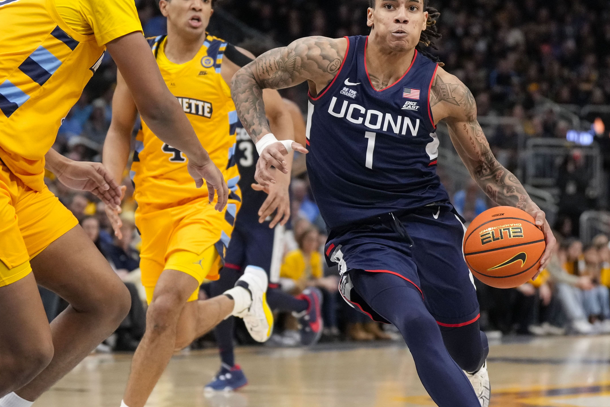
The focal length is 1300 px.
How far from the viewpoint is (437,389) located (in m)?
4.48

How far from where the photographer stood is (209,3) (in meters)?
6.94

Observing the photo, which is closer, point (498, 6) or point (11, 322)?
point (11, 322)

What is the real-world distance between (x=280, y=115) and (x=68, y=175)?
256cm

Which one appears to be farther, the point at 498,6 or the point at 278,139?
the point at 498,6

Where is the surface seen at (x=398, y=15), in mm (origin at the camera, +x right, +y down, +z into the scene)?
(370, -743, 5136)

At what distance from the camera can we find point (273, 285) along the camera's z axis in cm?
976

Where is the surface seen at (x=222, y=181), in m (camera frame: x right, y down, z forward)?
(-0.28, -0.07, 4.36)

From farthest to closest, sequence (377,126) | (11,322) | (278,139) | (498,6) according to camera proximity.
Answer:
1. (498,6)
2. (278,139)
3. (377,126)
4. (11,322)

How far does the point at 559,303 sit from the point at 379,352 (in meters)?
5.90

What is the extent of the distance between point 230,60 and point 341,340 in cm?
890

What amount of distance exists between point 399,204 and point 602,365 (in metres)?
7.46

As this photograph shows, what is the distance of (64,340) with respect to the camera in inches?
173

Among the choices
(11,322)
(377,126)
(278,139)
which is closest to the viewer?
(11,322)

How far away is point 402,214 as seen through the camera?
17.1 ft

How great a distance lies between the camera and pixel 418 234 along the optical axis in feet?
17.0

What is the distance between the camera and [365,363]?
465 inches

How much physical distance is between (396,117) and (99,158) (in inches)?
418

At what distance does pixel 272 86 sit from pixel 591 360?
834 cm

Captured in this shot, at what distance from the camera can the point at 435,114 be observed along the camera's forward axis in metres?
5.17

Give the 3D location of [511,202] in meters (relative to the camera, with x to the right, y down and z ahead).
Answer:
(0.85, -0.01, 5.38)

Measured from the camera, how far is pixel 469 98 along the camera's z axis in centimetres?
524

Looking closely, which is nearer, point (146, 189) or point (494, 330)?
point (146, 189)
